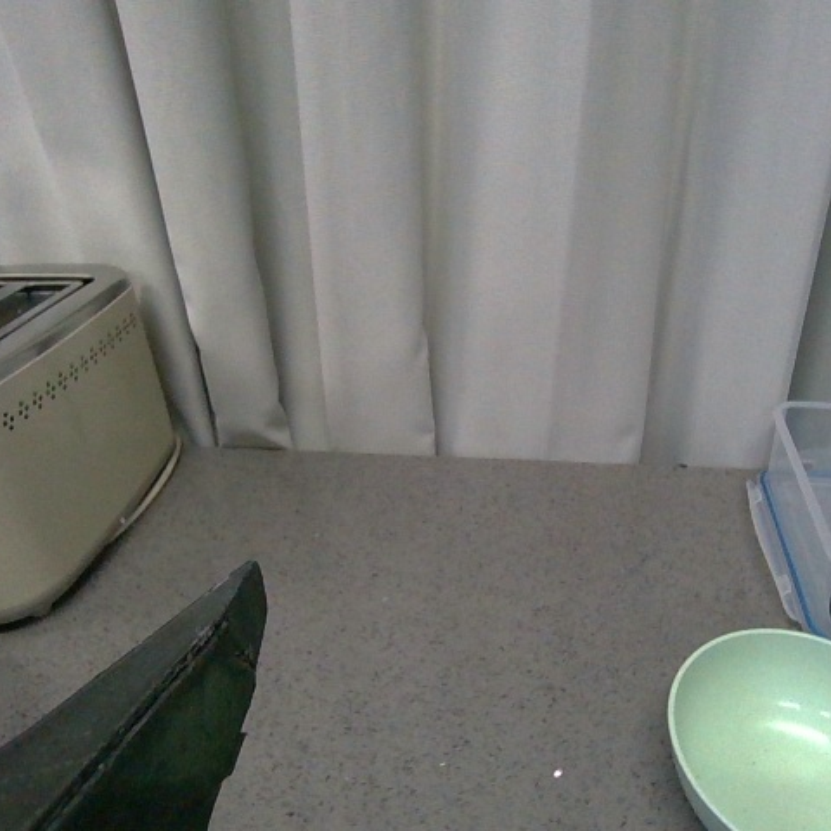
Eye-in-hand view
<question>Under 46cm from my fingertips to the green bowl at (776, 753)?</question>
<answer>yes</answer>
